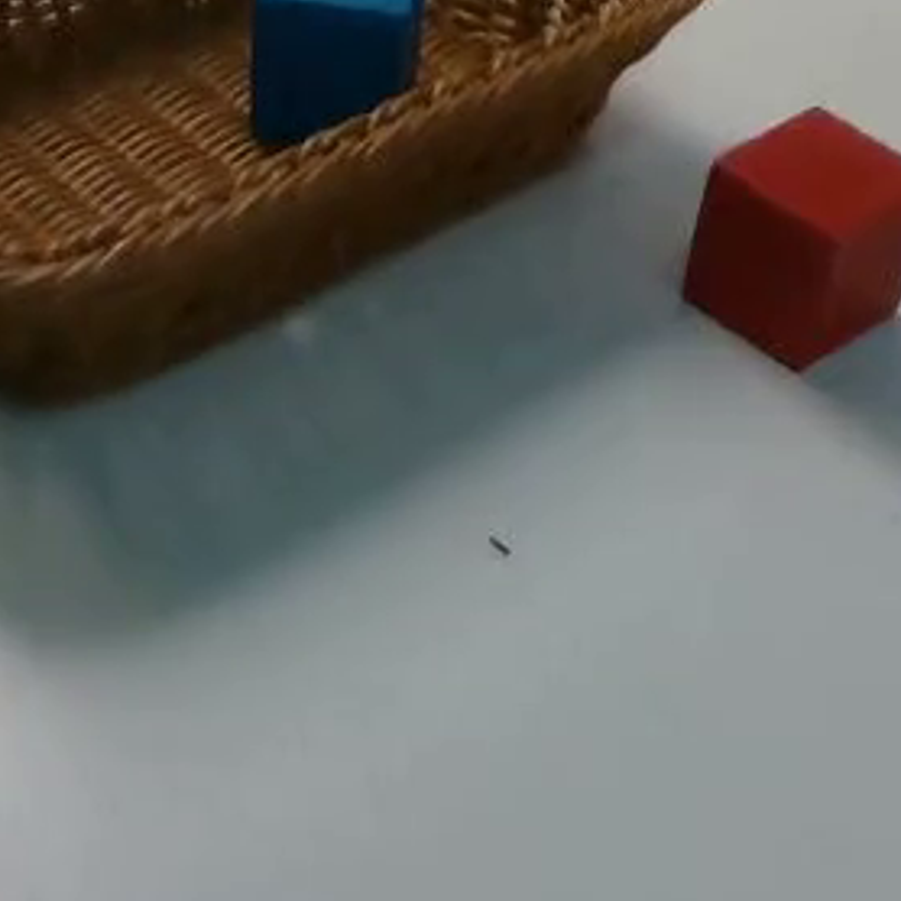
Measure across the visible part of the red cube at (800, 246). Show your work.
True size ≈ 6.8 cm
Endpoints: (747, 338), (864, 136)
Apparent size = √((864 − 747)² + (338 − 136)²) = 233 px
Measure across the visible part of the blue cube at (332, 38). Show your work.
True size ≈ 5.1 cm
Endpoints: (255, 29), (416, 48)
Apparent size = √((416 − 255)² + (48 − 29)²) = 162 px
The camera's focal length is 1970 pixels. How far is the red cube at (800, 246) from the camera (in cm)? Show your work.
Depth = focal length × true size / apparent size = 1970 × 6.8 / 233 = 57.5 cm
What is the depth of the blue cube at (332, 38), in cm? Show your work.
Depth = focal length × true size / apparent size = 1970 × 5.1 / 162 = 62.0 cm
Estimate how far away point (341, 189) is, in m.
0.572
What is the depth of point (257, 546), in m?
0.547
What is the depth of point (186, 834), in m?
0.478
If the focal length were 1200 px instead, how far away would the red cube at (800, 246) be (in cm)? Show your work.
Depth = focal length × true size / apparent size = 1200 × 6.8 / 233 = 35.0 cm
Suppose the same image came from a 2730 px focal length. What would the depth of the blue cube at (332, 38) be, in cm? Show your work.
Depth = focal length × true size / apparent size = 2730 × 5.1 / 162 = 85.9 cm
